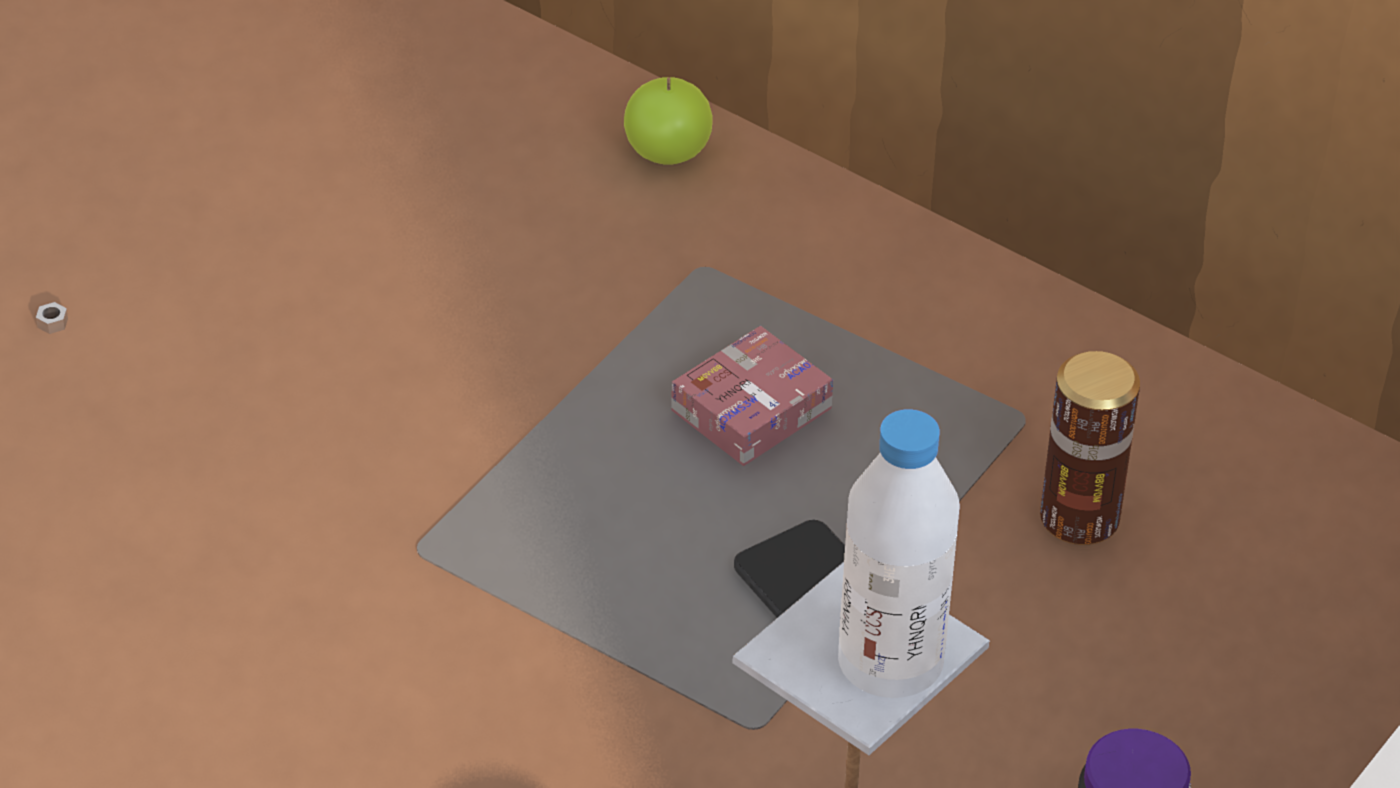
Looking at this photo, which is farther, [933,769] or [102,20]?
[102,20]

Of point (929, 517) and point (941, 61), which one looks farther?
point (941, 61)

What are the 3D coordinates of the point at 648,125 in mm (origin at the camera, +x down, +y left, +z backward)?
(-195, 37, -2497)

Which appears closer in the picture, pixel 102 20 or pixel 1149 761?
pixel 1149 761

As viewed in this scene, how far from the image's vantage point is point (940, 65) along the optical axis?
8.728 feet

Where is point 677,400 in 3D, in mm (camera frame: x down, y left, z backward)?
(4, 15, -2336)

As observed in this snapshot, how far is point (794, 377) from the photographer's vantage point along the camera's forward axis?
7.654 feet

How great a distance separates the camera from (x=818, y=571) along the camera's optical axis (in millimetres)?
2234

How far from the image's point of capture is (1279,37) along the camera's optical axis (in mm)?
2430

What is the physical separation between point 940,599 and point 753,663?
0.119m

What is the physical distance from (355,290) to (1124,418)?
1.892 ft

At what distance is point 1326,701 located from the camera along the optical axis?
217.5 centimetres

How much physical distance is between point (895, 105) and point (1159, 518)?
55.3 cm

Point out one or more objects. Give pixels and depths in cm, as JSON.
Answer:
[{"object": "box", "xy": [752, 395], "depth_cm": 232.0}, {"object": "bottle", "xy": [898, 562], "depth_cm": 177.4}]

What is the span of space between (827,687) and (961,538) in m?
0.435

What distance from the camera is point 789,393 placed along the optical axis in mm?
2322

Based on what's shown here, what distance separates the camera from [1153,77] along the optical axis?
2.527 m

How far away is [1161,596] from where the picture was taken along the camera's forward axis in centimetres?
223.7
